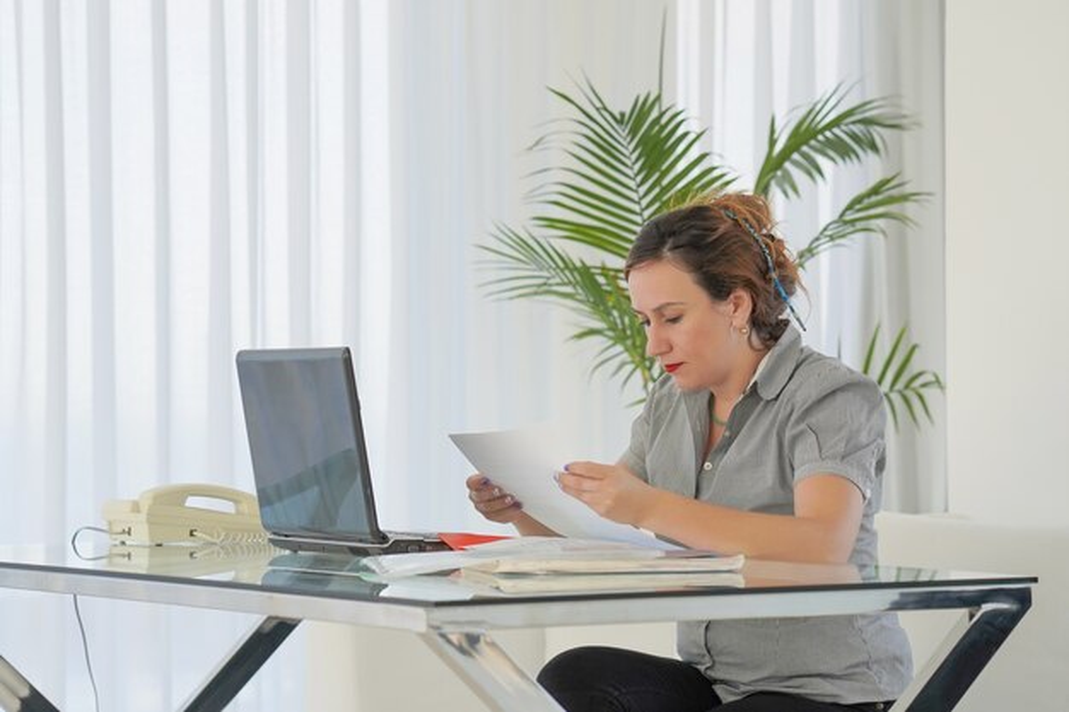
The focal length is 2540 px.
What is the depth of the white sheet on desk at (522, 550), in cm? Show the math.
Edge pixels: (368, 569), (660, 542)
Real size ≈ 26.6 cm
Size in the image = √((660 − 368)² + (569 − 542)²) = 293 px
Depth = focal length × real size ÷ size in the image = 2540 × 26.6 ÷ 293 = 230.6 cm
